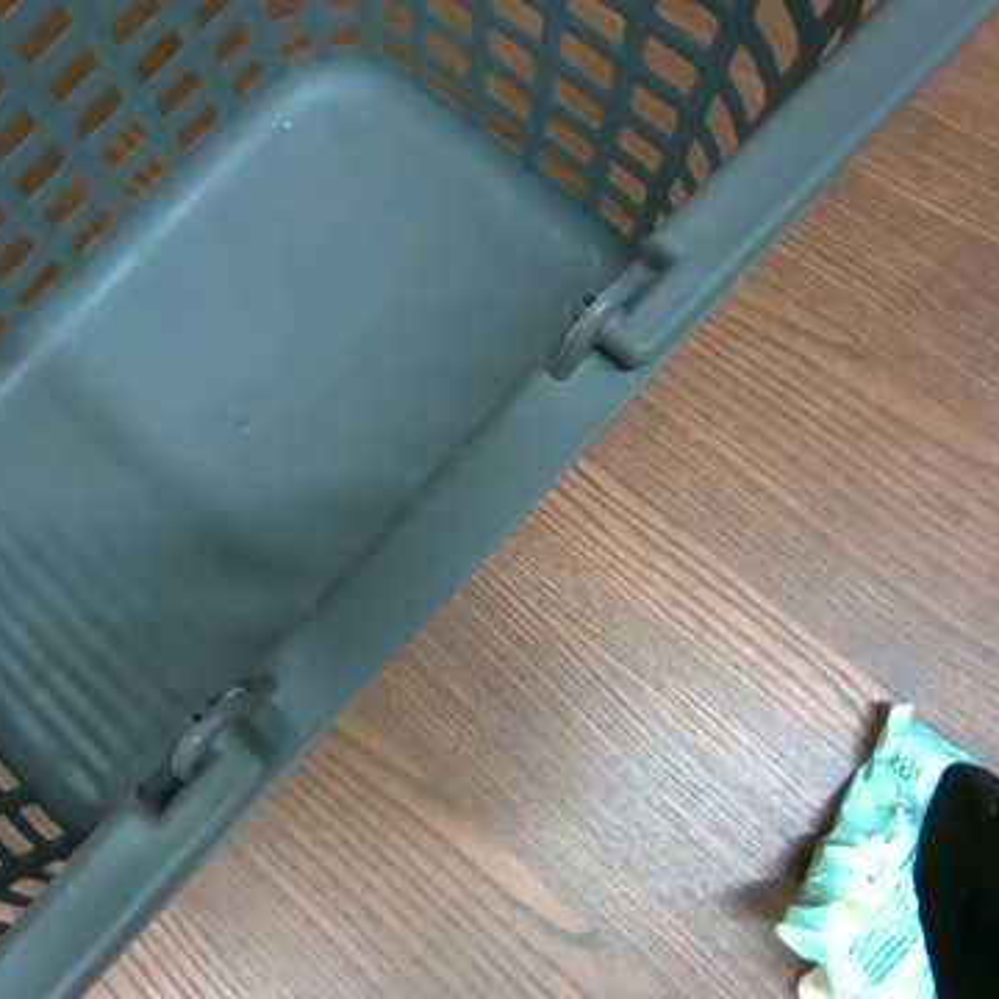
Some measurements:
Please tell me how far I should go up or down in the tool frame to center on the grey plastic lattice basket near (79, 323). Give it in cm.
Down 4.5 centimeters
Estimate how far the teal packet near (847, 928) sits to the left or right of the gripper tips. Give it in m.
Right 0.177 meters
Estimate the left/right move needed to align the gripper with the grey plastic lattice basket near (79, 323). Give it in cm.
Left 15.4 centimeters
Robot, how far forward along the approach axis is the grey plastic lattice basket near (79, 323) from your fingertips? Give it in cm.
37.0 centimeters
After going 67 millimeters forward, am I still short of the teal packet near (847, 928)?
Yes
